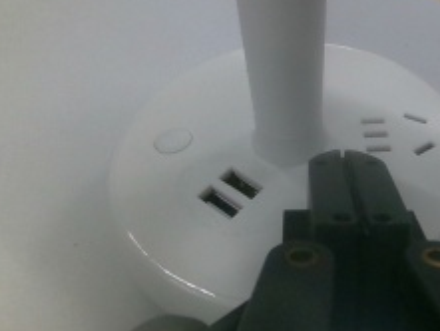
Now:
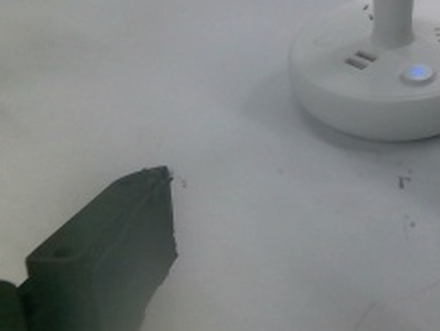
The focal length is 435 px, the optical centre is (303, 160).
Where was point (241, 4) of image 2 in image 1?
[84, 34]
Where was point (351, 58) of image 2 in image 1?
[215, 189]
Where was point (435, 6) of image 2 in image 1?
[358, 72]
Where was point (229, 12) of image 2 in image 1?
[63, 48]
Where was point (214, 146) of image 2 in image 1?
out of view
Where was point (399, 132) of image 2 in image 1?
out of view
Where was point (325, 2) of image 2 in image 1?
[207, 35]
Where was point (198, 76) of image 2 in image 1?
out of view
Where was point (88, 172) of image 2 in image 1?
out of view
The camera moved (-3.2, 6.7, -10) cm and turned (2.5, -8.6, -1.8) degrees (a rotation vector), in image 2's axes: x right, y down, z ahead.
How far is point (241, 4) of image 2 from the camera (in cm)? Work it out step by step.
In image 1: (84, 34)
Lens distortion: small
Without the rotation = (84, 34) rotated by (-2.5, 8.6, 1.8) degrees = (166, 56)
Disparity in x = 166 - 241 = -75 px
Pixels from centre = 166 - 303 = -137 px
Depth = (focal length * move right - pixels from centre * move ahead) / disparity = (435 * (-3.2) - (-137) * (-10)) / (-75) = (-1392 - 1370) / (-75) = -2762 / (-75) = 36.8 cm
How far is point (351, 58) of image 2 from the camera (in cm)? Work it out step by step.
In image 1: (215, 189)
Lens distortion: small
Without the rotation = (215, 189) rotated by (-2.5, 8.6, 1.8) degrees = (280, 206)
Disparity in y = 206 - 58 = 148 px
Pixels from centre = 206 - 160 = 46 px
Depth = (focal length * move down - pixels from centre * move ahead) / disparity = (435 * 6.7 - 46 * (-10)) / 148 = (2914.5 - (-460)) / 148 = 3374.5 / 148 = 22.8 cm
